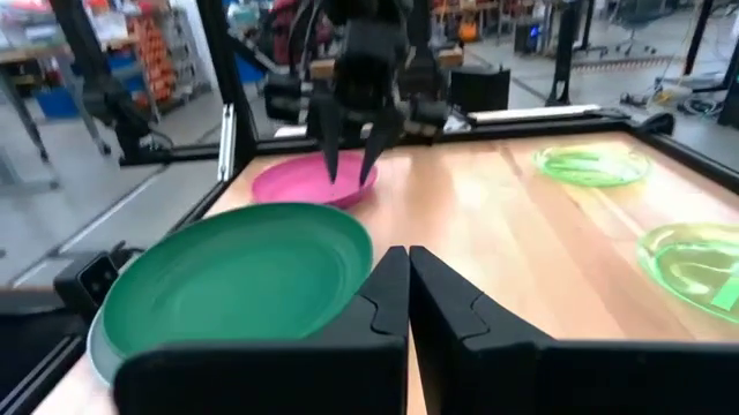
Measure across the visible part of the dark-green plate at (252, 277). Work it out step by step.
True size ≈ 24.5 cm
Opposite edges: (111, 289), (370, 261)
Size in the image = √((370 - 111)² + (289 - 261)²) = 261 px
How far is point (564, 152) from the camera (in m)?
0.628
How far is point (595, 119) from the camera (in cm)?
71.3
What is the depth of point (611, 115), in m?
0.715
